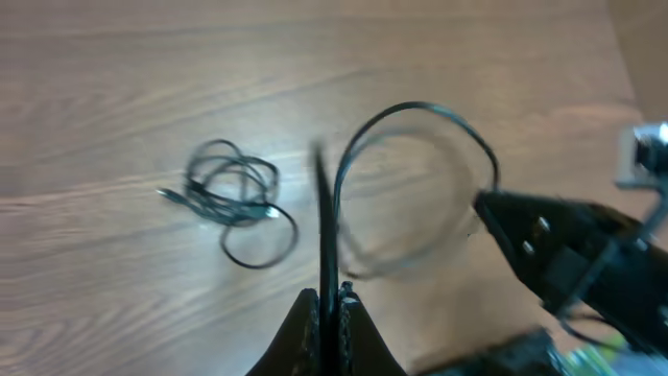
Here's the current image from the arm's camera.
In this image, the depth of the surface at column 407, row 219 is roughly 54.5 cm.
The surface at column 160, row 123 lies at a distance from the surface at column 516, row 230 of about 45.5 cm.
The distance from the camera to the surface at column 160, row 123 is 47.2 cm.
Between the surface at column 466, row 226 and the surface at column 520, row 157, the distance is 17.8 cm.
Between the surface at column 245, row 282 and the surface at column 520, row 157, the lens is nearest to the surface at column 245, row 282.
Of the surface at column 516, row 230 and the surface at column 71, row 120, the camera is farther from the surface at column 71, row 120.
